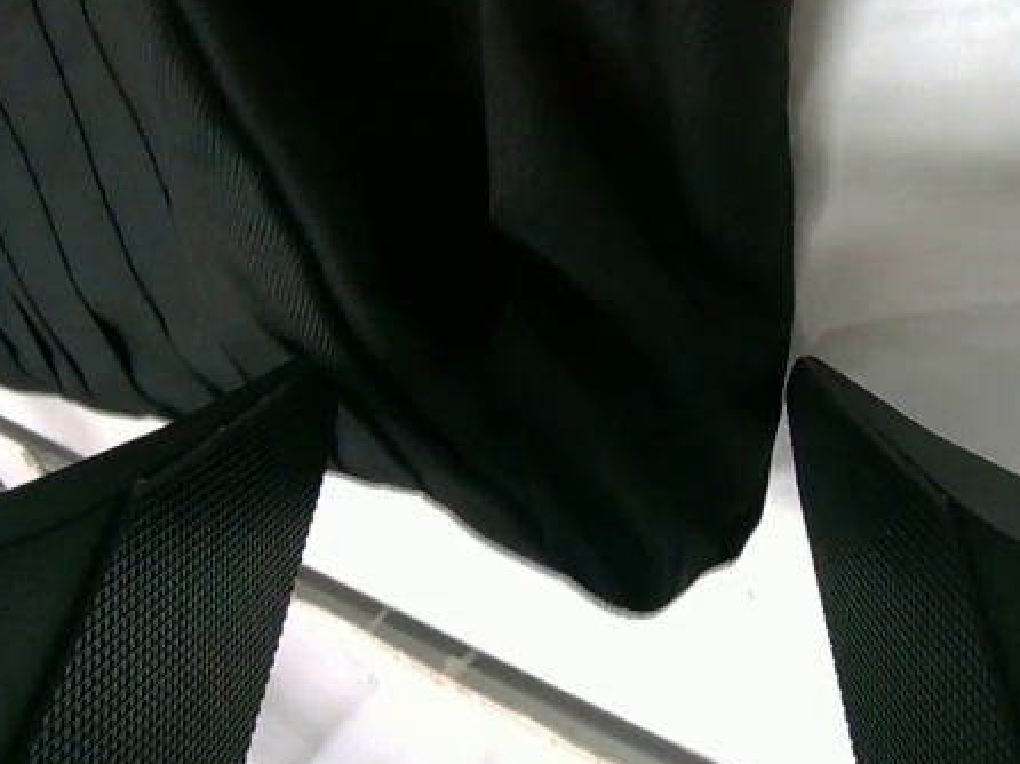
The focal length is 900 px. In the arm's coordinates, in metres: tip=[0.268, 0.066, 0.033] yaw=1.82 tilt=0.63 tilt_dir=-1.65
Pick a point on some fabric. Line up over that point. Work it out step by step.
Fabric: at (337, 40)
Going straight down, the gripper lands at: (557, 376)
Gap right in the image ≈ -0.040 m
Gap up in the image ≈ 0.049 m
Image right, in the arm's axes = (cos(yaw), sin(yaw)) = (cos(1.82), sin(1.82)) = (-0.247, 0.969)
Image up, in the arm's axes = (-sin(yaw), cos(yaw)) = (-0.969, -0.247)
Move = gap right · image right + gap up · image up = -0.040 · (-0.247, 0.969) + 0.049 · (-0.969, -0.247) = (-0.038, -0.051) m
Target = tip + move = (0.268, 0.066) + (-0.038, -0.051) = (0.230, 0.015) m
Length of the move = √((-0.038)² + (-0.051)²) = 0.064 m
Already lined up (within 0.02 m)? 0.064 ≥ 0.02, so no
